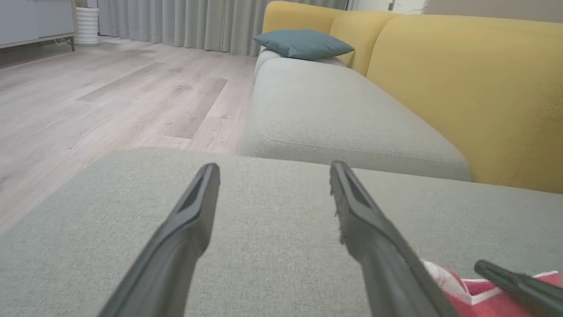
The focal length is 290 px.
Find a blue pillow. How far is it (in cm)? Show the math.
Pixel: (310, 45)
Endpoints: (262, 45), (349, 45)
Apparent size = 349 - 262 = 87 px
True size ≈ 54.4 cm
Depth = focal length × true size / apparent size = 290 × 54.4 / 87 = 181.3 cm
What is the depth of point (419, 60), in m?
1.078
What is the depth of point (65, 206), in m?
0.330
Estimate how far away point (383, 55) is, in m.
1.408
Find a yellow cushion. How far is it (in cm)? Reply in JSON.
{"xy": [528, 88], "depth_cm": 60.7}
